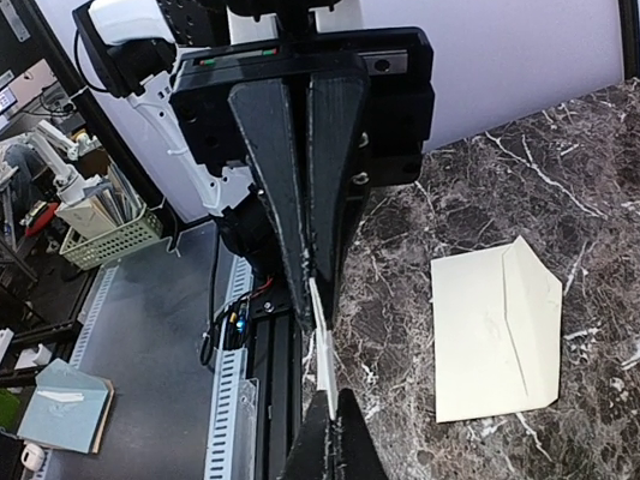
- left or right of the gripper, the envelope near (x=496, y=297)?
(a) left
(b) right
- (b)
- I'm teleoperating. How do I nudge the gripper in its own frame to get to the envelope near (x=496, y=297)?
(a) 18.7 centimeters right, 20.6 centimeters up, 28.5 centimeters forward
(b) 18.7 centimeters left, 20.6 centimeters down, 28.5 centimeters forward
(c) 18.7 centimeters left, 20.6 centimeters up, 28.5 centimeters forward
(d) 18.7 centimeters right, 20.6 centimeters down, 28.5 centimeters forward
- (d)
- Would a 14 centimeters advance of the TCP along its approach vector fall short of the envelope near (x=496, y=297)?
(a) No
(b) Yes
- (b)
